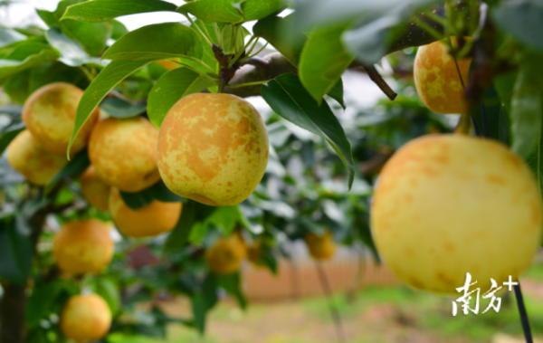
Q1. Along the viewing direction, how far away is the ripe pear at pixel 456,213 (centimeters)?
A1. It's roughly 26.4 cm from the lens.

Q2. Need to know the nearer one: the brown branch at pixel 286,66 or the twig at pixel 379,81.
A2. The twig is nearer the lens.

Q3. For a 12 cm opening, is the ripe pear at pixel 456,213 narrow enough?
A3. Yep

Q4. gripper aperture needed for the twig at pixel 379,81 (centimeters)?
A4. Around 0.6 cm, I'd say.

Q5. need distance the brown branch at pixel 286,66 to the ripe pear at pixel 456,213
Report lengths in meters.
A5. It's about 0.255 m.

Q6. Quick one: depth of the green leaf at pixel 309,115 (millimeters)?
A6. Somewhere near 405 mm.

